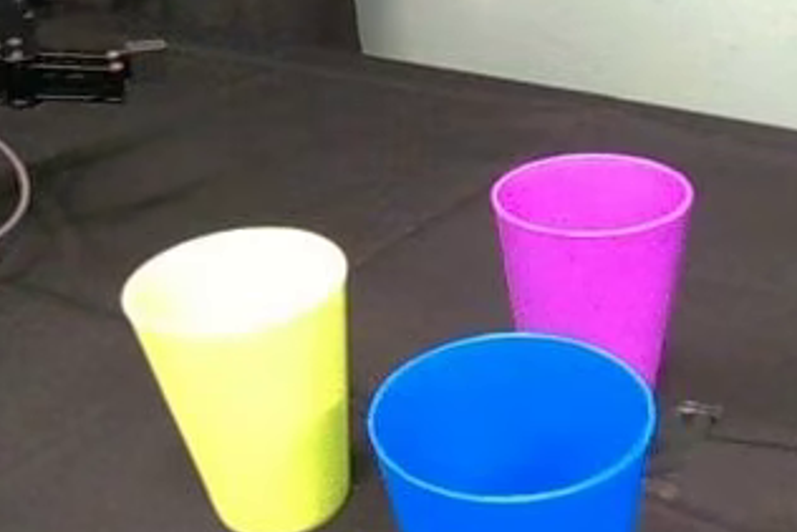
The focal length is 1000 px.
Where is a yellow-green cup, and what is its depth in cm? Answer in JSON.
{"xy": [255, 429], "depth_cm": 27.9}
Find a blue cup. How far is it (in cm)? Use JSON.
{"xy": [508, 437], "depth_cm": 26.3}
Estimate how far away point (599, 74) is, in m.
0.93
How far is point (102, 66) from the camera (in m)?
0.45
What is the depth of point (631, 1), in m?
0.88
